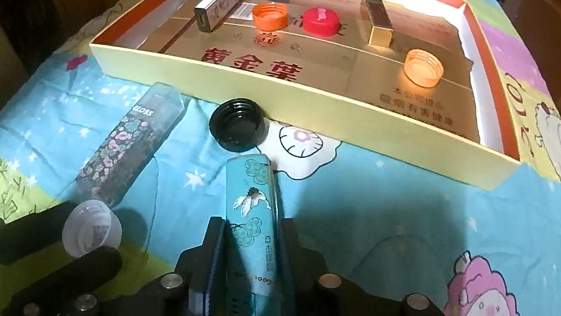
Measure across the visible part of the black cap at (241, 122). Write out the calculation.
Real span ≈ 3.0 cm
Edges: (213, 137), (263, 112)
Apparent span = √((263 - 213)² + (137 - 112)²) = 56 px
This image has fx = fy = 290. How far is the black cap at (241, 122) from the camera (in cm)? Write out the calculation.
Depth = focal length · real span / apparent span = 290 · 3.0 / 56 = 15.5 cm
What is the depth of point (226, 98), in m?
0.17
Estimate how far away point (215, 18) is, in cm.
22.3
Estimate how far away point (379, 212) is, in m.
0.13
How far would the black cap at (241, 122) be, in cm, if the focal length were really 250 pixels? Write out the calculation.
Depth = focal length · real span / apparent span = 250 · 3.0 / 56 = 13.4 cm
